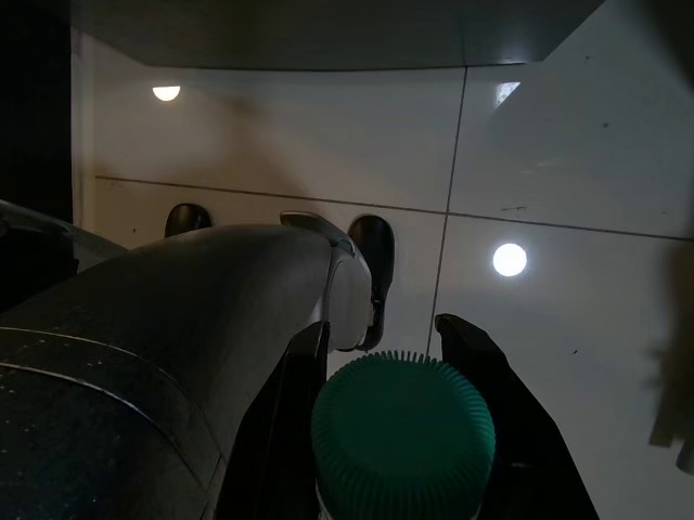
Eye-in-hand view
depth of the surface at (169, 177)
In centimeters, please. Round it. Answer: 65 centimeters
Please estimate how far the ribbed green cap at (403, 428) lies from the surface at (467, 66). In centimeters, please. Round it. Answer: 57 centimeters
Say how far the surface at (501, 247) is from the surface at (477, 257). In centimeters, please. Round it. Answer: 3 centimeters
